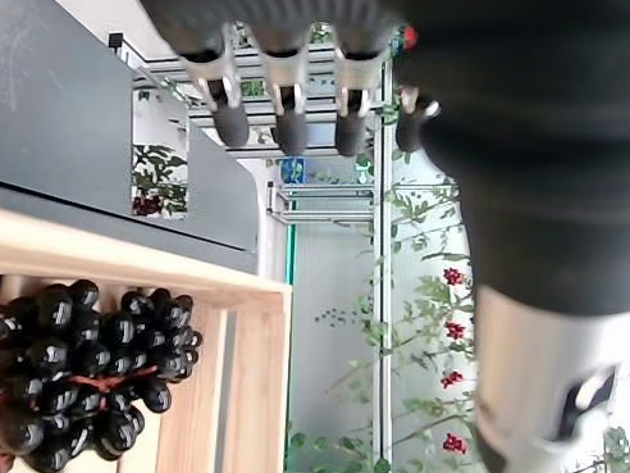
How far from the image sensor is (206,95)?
14.8 centimetres

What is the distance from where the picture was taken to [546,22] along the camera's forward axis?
48 millimetres

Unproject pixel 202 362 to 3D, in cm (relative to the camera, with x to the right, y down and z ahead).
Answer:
(-10.4, 11.8, 37.3)

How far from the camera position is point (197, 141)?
50.2cm

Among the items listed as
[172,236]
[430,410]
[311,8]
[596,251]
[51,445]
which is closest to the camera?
[596,251]

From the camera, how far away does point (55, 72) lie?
31.1cm

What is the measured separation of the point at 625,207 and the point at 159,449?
0.404m

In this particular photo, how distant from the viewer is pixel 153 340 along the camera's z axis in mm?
280

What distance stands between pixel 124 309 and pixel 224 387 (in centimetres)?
12.4

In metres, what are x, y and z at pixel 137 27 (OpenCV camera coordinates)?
(-0.522, -0.614, 1.280)

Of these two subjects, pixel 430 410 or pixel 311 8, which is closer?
pixel 311 8

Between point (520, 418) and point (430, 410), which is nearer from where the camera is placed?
point (520, 418)

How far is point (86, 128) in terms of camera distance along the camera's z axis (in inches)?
13.16

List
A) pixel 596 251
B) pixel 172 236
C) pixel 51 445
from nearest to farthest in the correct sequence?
pixel 596 251 < pixel 51 445 < pixel 172 236

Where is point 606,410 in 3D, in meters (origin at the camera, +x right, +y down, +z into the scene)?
(0.050, 0.030, 0.064)

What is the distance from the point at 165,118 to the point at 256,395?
294 millimetres

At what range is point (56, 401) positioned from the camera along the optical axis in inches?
8.30

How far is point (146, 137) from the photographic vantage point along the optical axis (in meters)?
0.405

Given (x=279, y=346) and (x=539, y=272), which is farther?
(x=279, y=346)

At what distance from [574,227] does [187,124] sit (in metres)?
0.470

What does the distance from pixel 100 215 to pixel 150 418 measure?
0.583 feet

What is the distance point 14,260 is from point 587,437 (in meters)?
0.190

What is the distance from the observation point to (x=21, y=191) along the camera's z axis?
275 millimetres
